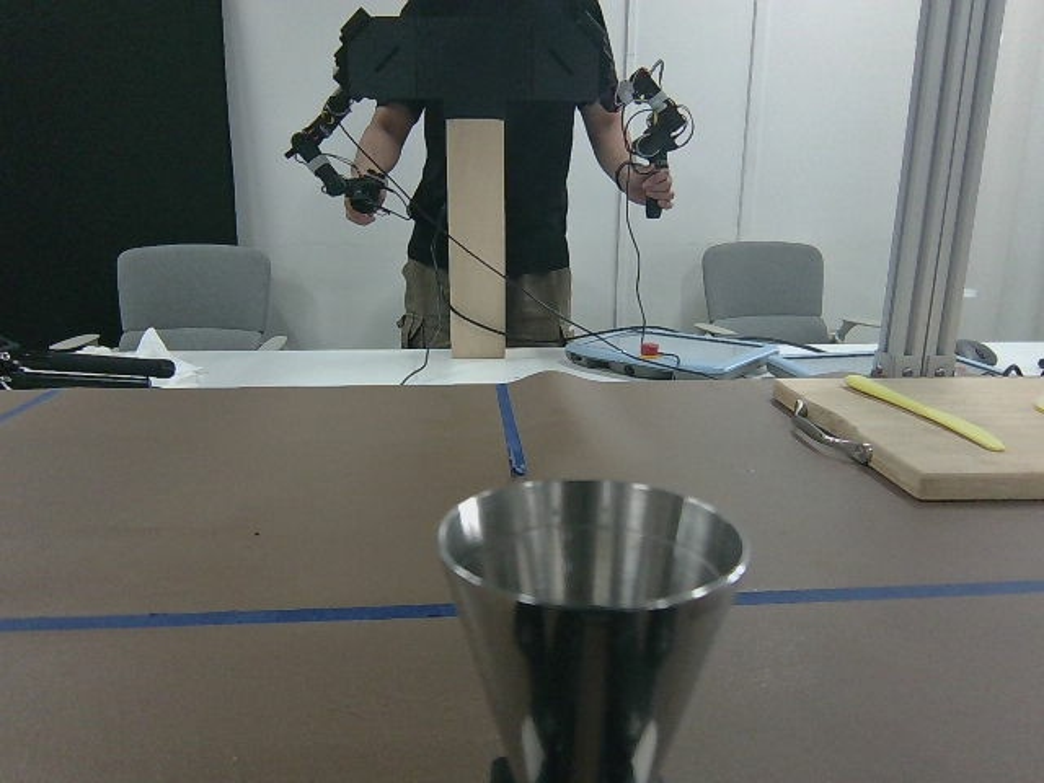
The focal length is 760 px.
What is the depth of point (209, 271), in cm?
220.2
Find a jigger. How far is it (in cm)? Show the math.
Position in the image: (581, 700)
Edge pixels: (467, 632), (713, 632)
Span in the image = 713 - 467 = 246 px
Real span ≈ 5.8 cm
Depth = focal length * real span / span in the image = 760 * 5.8 / 246 = 17.9 cm
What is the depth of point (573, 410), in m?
0.629
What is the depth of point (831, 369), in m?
1.122
